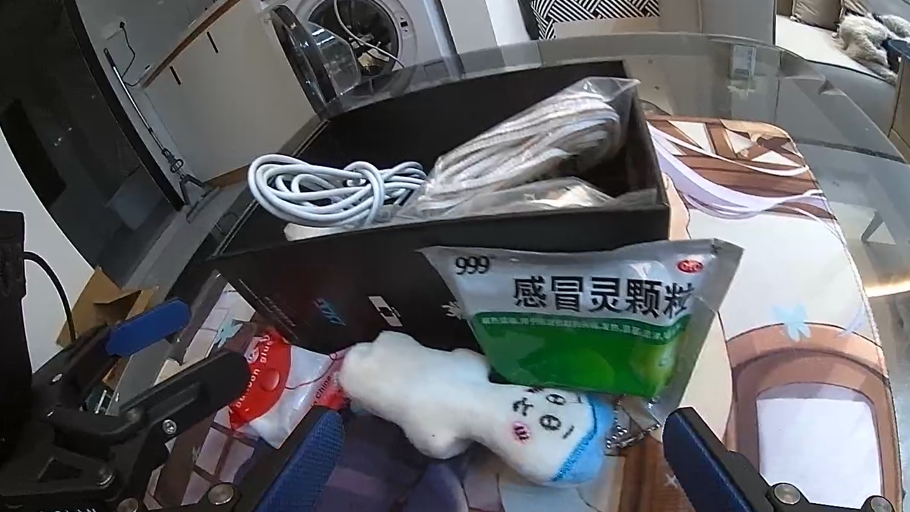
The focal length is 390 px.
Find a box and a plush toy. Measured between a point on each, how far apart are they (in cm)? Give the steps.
Box: at (371, 301), depth ≈ 13.7 cm
Plush toy: at (479, 410), depth ≈ 11.5 cm
Gap in the image plane ≈ 5.3 cm
Depth gap = 13.7 - 11.5 = 2.2 cm
Straight-line distance = sqrt(gap in the image plane^2 + depth gap^2) = sqrt(5.3^2 + 2.2^2) = 5.7 cm
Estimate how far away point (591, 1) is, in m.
1.137
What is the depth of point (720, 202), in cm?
18.3
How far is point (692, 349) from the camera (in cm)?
10.5
